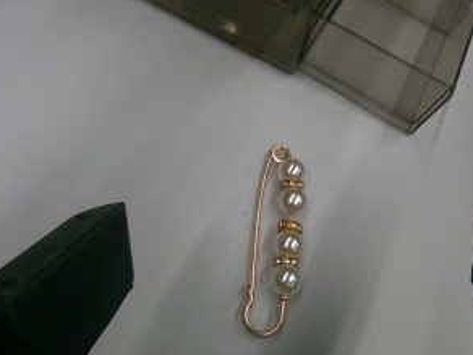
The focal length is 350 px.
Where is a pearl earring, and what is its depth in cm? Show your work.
Pixel: (290, 167)
Endpoints: (267, 335), (289, 150)
Apparent size = sqrt((289 - 267)^2 + (335 - 150)^2) = 186 px
True size: about 7.7 cm
Distance from the camera = focal length * true size / apparent size = 350 * 7.7 / 186 = 14.5 cm
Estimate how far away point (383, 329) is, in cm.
13.6
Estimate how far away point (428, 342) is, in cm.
13.6
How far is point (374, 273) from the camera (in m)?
0.144
